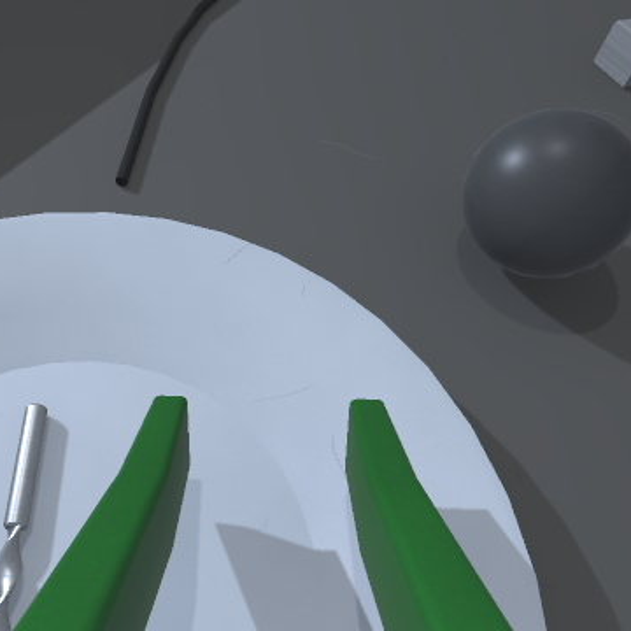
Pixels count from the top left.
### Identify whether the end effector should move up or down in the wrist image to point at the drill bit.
Should be down.

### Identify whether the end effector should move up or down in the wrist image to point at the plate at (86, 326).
Should be up.

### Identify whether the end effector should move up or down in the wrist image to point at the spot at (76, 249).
Should be up.

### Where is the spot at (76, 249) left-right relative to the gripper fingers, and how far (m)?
It's 0.062 metres to the left.

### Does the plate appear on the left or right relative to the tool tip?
Left, I think.

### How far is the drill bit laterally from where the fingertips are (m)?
For the drill bit: 0.061 metres to the left.

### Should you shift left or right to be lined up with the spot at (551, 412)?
Confirmed: right.

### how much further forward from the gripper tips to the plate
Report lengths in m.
About 0.042 metres.

